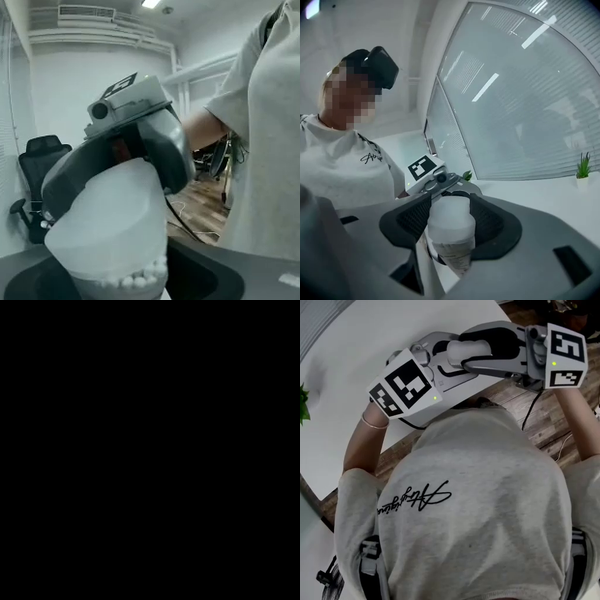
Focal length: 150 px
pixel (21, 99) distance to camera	1.27 metres
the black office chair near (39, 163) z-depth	1.06 metres
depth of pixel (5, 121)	0.83 metres
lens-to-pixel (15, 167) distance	0.94 metres
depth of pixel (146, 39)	2.52 metres
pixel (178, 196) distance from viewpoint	2.05 metres
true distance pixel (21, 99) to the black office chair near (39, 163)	0.89 metres
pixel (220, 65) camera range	2.25 metres
